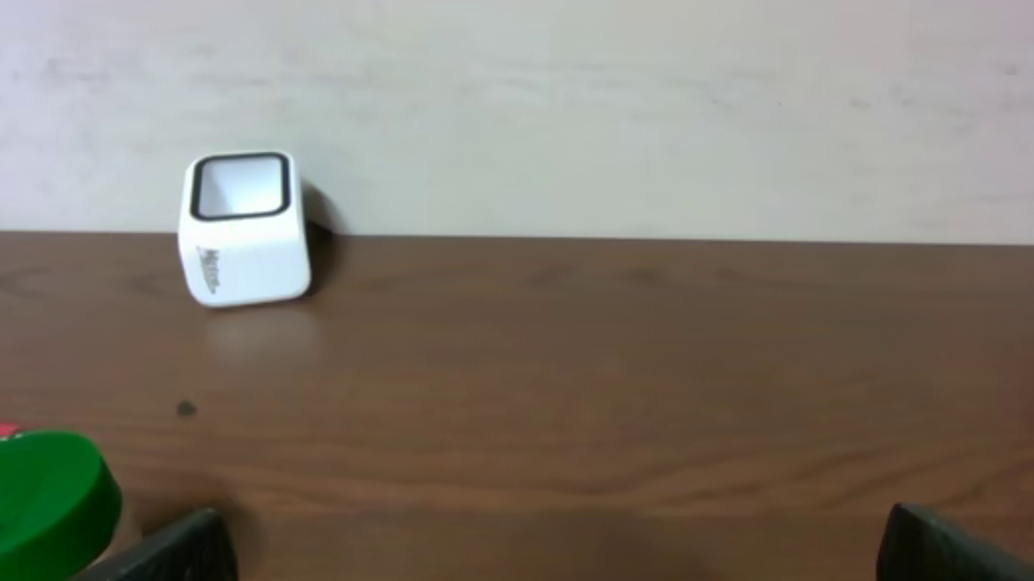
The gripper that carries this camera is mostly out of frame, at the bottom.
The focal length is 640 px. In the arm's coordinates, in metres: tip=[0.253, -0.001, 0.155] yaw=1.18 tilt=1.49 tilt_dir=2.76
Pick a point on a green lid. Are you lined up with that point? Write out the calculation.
Green lid: at (10, 504)
Where the gripper would land if lowered vertically: below the image
Gap right in the image ~ -0.176 m
Gap up in the image ~ 0.085 m
Image right, in the arm's axes = (cos(yaw), sin(yaw)) = (cos(1.18), sin(1.18)) = (0.381, 0.925)
Image up, in the arm's axes = (-sin(yaw), cos(yaw)) = (-0.925, 0.381)
Move = gap right * image right + gap up * image up = -0.176 * (0.381, 0.925) + 0.085 * (-0.925, 0.381) = (-0.146, -0.130) m
New position = tip + move = (0.253, -0.001) + (-0.146, -0.130) = (0.107, -0.131) m
Distance to move = sqrt((-0.146)**2 + (-0.130)**2) = 0.195 m
Lined up (within 0.02 m)? 0.195 >= 0.02, so no
